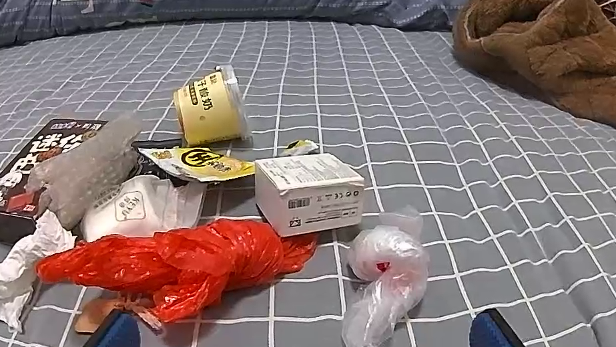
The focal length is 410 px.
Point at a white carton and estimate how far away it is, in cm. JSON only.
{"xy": [299, 192], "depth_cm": 29.9}
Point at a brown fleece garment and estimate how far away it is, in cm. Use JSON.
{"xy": [533, 33], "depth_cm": 55.2}
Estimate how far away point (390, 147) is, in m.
0.446
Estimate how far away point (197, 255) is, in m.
0.251
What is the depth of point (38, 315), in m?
0.256
